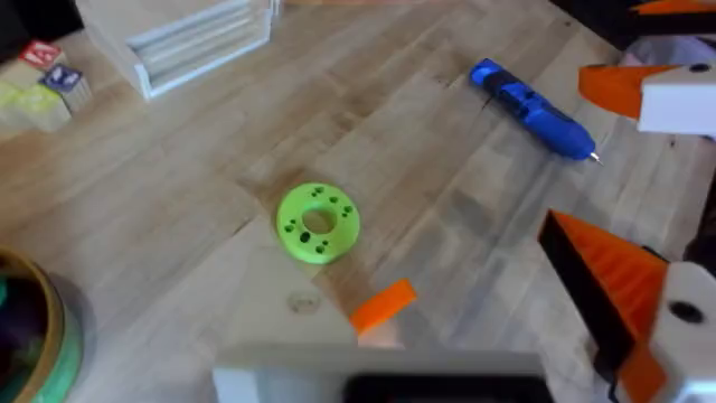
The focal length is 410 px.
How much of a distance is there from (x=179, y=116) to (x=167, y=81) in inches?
1.94

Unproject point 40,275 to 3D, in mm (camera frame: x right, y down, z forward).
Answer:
(-217, 48, 281)

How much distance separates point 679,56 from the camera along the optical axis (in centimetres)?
66.3

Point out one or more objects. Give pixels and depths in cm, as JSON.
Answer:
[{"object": "green-rimmed bucket", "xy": [33, 329], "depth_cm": 30.2}, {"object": "flat lime-green disc", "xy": [317, 222], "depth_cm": 45.3}, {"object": "blue screwdriver", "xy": [531, 106], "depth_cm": 58.1}, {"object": "orange wedge", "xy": [384, 305], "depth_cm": 35.9}]

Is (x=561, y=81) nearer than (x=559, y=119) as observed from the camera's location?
No

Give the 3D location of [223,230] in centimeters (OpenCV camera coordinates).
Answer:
(-13.9, 2.6, 42.9)

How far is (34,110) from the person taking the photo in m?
0.412

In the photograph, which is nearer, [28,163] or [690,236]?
[28,163]

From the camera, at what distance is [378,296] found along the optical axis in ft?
1.184

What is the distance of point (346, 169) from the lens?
1.644 ft

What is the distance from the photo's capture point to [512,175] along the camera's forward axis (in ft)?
1.837

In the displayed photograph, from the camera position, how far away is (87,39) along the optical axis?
1.634 feet

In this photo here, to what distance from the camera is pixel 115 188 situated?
424mm

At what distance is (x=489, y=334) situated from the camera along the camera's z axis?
1.448 feet

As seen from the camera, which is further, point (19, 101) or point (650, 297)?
point (19, 101)

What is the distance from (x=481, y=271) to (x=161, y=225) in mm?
356

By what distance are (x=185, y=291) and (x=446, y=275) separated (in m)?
0.277

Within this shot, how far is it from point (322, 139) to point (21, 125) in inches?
12.65
